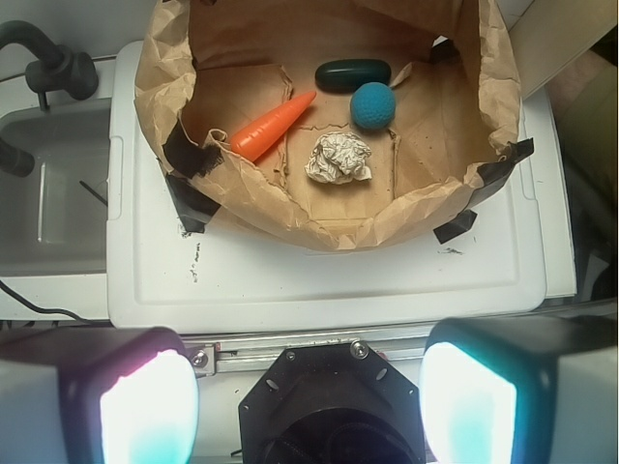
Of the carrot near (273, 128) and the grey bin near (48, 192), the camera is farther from the grey bin.
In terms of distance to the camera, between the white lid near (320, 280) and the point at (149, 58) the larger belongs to the white lid near (320, 280).
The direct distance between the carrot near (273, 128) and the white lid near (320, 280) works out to 0.14 m.
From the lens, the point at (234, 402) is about 0.27 m away.
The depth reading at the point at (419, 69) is 0.29 m.
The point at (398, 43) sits 0.29 m from the camera.
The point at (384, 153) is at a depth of 0.29 m.
